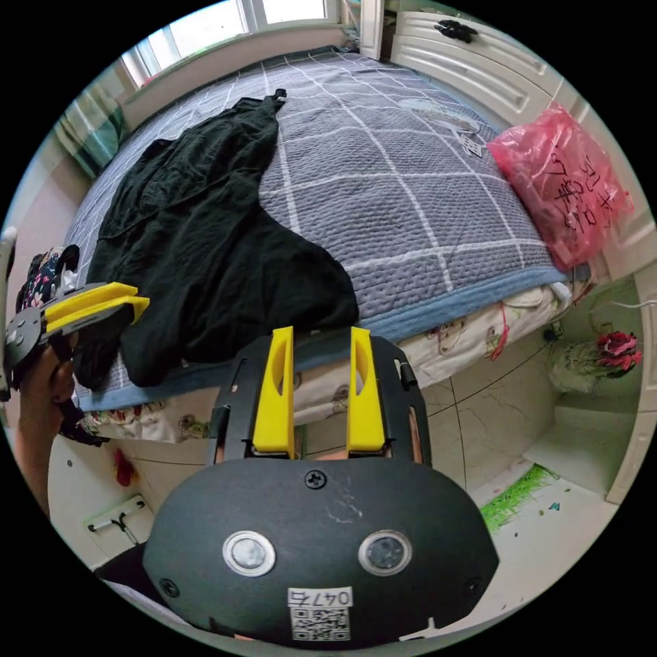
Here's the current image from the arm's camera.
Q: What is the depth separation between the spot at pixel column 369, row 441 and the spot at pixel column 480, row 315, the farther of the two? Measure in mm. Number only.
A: 143
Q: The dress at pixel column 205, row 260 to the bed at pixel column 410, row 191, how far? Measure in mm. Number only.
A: 293
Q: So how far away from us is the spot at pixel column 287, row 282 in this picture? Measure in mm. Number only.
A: 193
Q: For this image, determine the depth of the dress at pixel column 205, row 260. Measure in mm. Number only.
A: 196
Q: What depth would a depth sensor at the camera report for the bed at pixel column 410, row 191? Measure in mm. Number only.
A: 219
